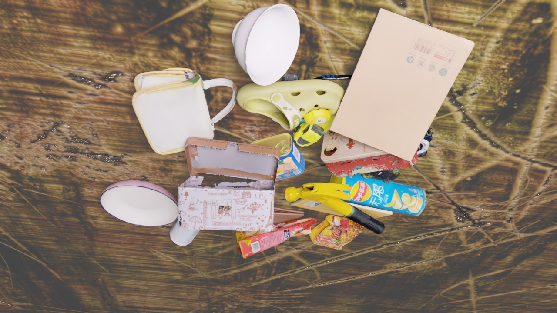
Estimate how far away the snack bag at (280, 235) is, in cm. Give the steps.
Edge pixels: (236, 238), (317, 223)
True size ≈ 21.2 cm
Apparent size = √((317 − 236)² + (238 − 223)²) = 82 px
Focal length ≈ 400 px
Distance = focal length × true size ÷ apparent size = 400 × 21.2 ÷ 82 = 103.4 cm
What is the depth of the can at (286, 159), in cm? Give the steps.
Edge pixels: (268, 137), (292, 176)
True size ≈ 9.6 cm
Apparent size = √((292 − 268)² + (176 − 137)²) = 46 px
Distance = focal length × true size ÷ apparent size = 400 × 9.6 ÷ 46 = 83.5 cm
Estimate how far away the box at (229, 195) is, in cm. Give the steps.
Edge pixels: (178, 188), (274, 188)
True size ≈ 18.4 cm
Apparent size = 274 − 178 = 96 px
Distance = focal length × true size ÷ apparent size = 400 × 18.4 ÷ 96 = 76.7 cm
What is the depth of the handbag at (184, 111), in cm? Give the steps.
Edge pixels: (131, 103), (235, 103)
True size ≈ 18.9 cm
Apparent size = 235 − 131 = 104 px
Distance = focal length × true size ÷ apparent size = 400 × 18.9 ÷ 104 = 72.7 cm
